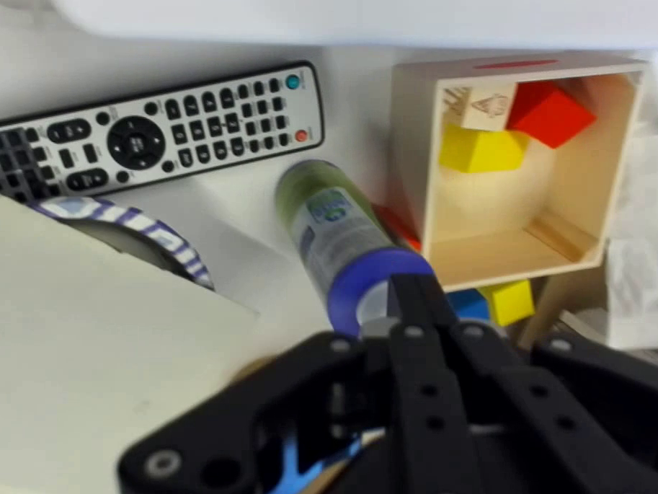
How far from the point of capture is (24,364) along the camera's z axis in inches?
12.15

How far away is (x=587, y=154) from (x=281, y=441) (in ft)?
1.097

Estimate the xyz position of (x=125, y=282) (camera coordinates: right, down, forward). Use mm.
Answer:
(-116, 20, 299)

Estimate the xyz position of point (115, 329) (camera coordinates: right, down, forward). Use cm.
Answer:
(-12.9, 5.0, 31.5)

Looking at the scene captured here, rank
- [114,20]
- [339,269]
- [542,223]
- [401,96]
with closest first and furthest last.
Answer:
[114,20] < [339,269] < [401,96] < [542,223]

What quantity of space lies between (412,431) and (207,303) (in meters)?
0.247

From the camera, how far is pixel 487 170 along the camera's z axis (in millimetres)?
354

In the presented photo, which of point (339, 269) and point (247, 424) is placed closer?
point (247, 424)

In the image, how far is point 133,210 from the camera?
0.273 meters

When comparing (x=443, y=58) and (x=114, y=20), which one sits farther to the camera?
(x=443, y=58)

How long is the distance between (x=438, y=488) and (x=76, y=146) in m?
0.271

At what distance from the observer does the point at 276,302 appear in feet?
1.238

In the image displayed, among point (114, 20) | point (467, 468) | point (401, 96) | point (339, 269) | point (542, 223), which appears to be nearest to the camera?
point (467, 468)

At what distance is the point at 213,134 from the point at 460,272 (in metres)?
0.177

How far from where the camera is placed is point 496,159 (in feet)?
1.151

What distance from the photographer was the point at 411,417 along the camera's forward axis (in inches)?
3.54

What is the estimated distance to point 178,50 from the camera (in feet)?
0.940

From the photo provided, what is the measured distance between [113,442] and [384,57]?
30.1 cm

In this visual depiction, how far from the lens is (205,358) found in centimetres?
33.9

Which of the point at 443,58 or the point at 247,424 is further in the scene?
the point at 443,58

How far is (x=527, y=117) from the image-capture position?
13.18 inches

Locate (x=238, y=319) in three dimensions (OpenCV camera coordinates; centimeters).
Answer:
(-5.6, 4.5, 32.6)

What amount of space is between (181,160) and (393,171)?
138mm
